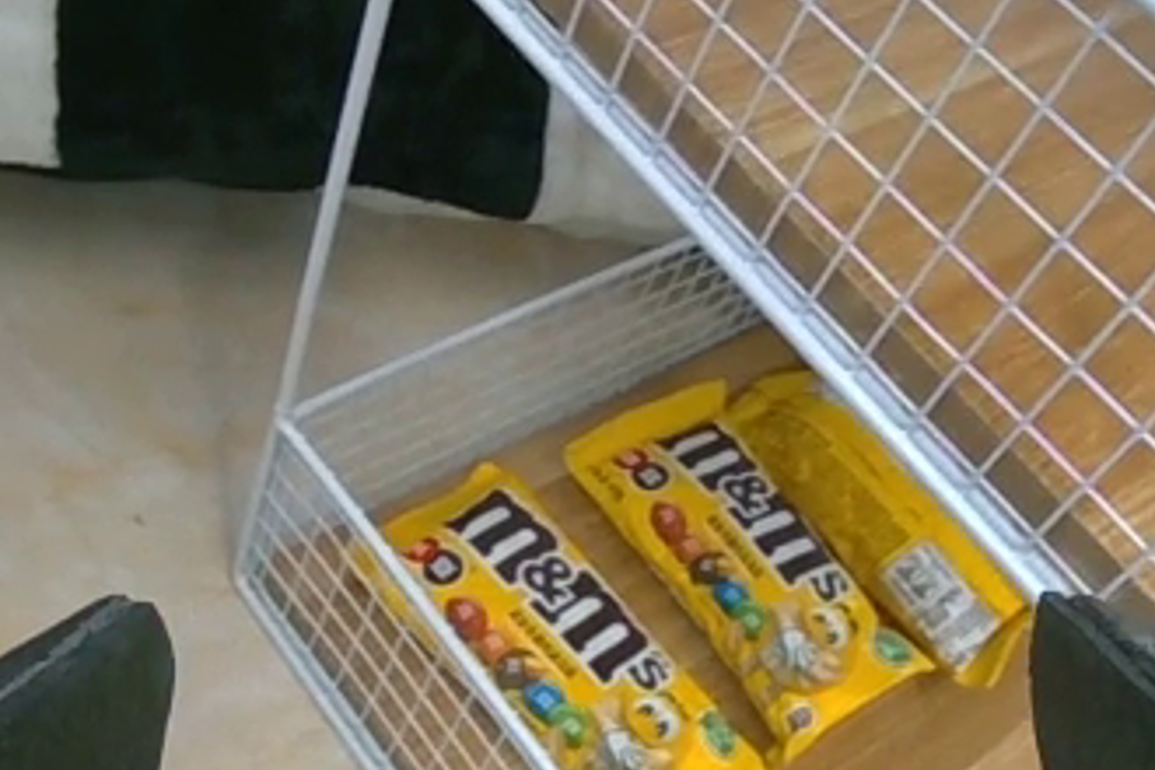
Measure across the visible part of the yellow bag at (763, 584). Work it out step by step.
Real size ≈ 12.2 cm
Edges: (634, 409), (854, 708)
Size in the image = √((854 - 634)² + (708 - 409)²) = 371 px
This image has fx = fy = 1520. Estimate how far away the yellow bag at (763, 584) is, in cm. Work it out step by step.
Distance from the camera = focal length × real size / size in the image = 1520 × 12.2 / 371 = 50.0 cm
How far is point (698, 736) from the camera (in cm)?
43.6
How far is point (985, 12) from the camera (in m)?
0.285
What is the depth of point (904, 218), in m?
0.248
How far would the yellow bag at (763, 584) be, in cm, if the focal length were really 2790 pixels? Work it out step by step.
Distance from the camera = focal length × real size / size in the image = 2790 × 12.2 / 371 = 91.7 cm
